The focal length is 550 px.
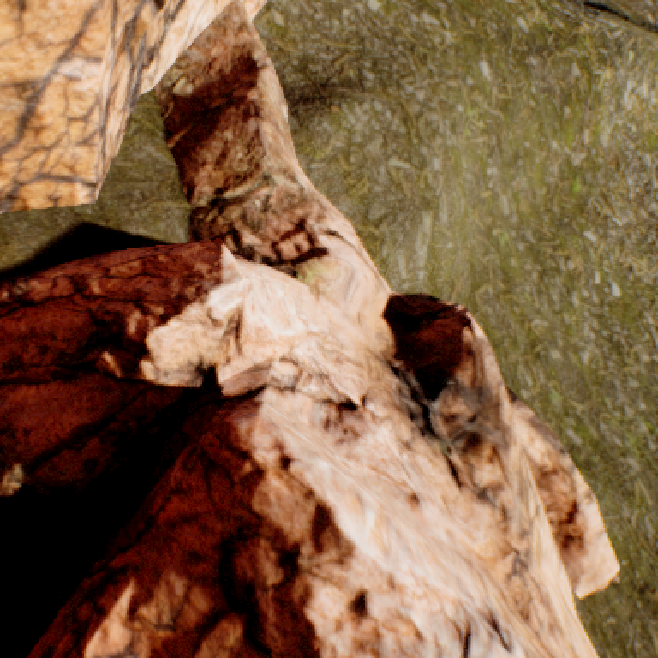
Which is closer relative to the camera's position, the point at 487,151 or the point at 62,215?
the point at 62,215

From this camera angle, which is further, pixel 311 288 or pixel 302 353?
pixel 311 288

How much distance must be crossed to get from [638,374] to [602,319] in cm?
327

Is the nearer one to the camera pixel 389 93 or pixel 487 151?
pixel 389 93

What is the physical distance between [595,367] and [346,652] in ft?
81.2

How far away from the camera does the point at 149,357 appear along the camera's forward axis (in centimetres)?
1113

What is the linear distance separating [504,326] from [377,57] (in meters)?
13.6

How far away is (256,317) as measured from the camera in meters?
12.9

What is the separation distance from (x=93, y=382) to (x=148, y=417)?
1313mm

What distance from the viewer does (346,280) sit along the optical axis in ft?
57.0

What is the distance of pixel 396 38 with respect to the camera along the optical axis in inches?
1044

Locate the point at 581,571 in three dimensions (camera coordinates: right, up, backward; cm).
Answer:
(833, -814, -2004)

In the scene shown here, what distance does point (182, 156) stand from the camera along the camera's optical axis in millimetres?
17971

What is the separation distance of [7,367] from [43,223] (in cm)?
521

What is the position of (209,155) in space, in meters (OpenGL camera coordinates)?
(-4.06, 5.85, -17.83)

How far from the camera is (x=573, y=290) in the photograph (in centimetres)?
3139

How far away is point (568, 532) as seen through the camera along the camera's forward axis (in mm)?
19891

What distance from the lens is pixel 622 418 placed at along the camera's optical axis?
28285mm

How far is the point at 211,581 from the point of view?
8.56 meters

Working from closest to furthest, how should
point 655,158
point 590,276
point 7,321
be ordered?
1. point 7,321
2. point 590,276
3. point 655,158

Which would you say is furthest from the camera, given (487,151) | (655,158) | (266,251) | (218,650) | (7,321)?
(655,158)

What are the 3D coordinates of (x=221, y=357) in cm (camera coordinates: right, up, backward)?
(-248, -63, -1223)

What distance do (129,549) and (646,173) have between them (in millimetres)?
43172
